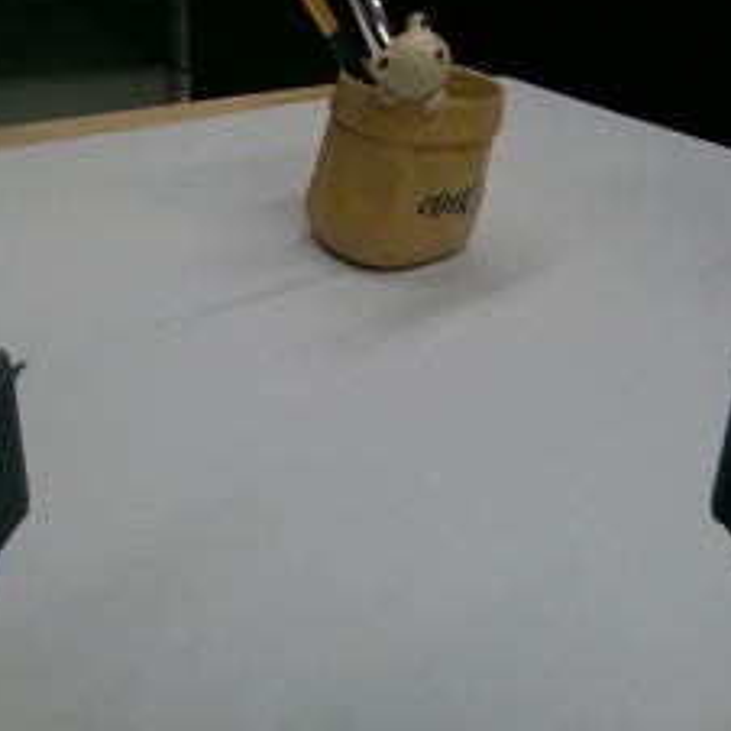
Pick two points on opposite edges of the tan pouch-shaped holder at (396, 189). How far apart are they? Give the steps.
Actual size ≈ 7.7 cm
Edges: (321, 143), (485, 184)
Size in the image = sqrt((485 - 321)^2 + (184 - 143)^2) = 169 px
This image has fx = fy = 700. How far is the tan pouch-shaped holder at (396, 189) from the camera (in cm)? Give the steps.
Depth = focal length * actual size / size in the image = 700 * 7.7 / 169 = 31.9 cm
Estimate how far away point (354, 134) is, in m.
0.300
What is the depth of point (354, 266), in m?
0.328
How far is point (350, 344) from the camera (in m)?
0.273
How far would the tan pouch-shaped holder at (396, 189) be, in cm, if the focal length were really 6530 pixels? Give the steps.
Depth = focal length * actual size / size in the image = 6530 * 7.7 / 169 = 297.5 cm
